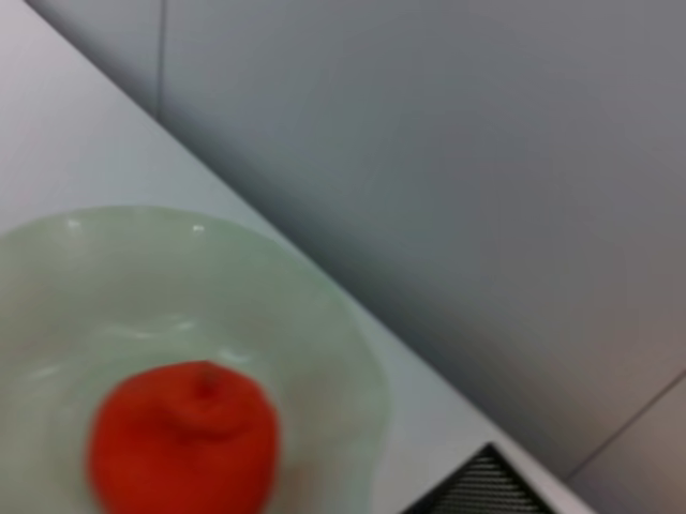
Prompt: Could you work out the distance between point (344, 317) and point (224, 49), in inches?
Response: 7.9

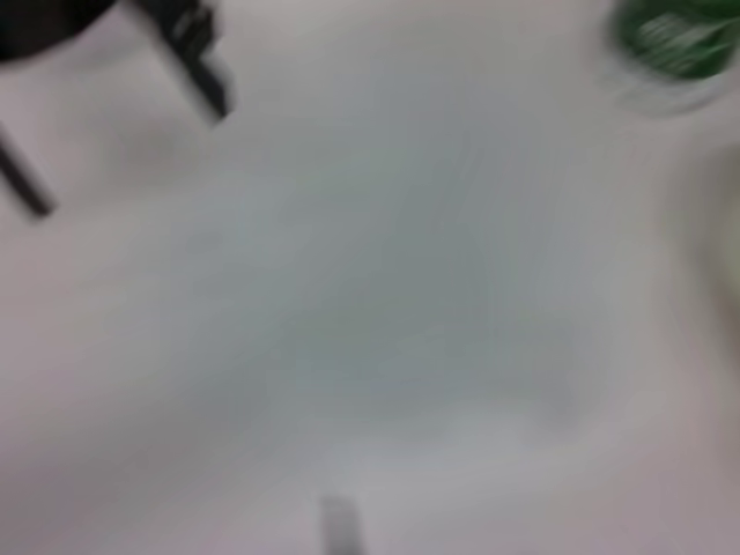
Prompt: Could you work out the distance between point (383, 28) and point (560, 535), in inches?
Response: 10.6

